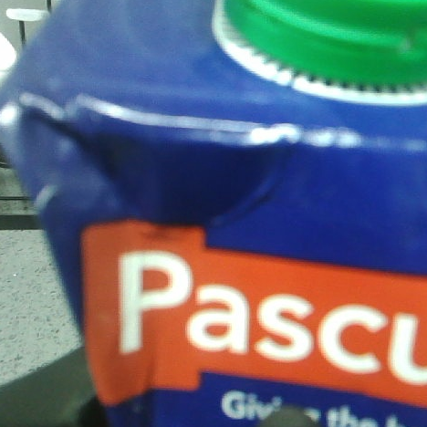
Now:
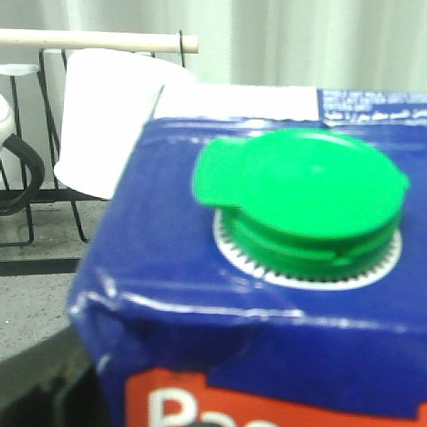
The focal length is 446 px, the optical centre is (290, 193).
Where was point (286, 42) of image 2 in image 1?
hidden
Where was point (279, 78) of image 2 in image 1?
hidden
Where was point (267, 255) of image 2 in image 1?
moved
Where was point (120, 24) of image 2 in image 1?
out of view
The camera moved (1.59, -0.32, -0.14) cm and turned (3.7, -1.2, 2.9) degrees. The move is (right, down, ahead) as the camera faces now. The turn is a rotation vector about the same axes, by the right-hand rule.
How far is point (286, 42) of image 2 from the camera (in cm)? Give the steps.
In image 1: hidden, so can't triangulate
Depth by eye: about 49.4 cm
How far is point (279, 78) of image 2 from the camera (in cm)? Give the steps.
In image 1: hidden, so can't triangulate
Depth by eye: about 51.8 cm
